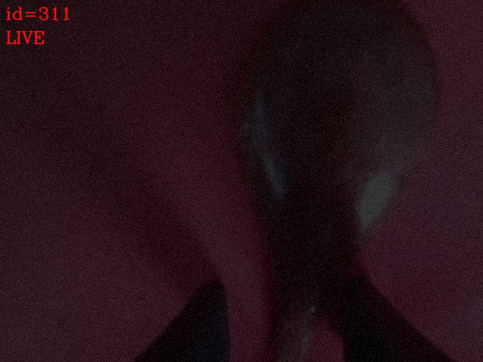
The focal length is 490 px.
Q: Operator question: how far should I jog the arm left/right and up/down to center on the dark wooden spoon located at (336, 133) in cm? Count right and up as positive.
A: 0.9, 5.0
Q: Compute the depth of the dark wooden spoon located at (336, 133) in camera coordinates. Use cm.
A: 9.1
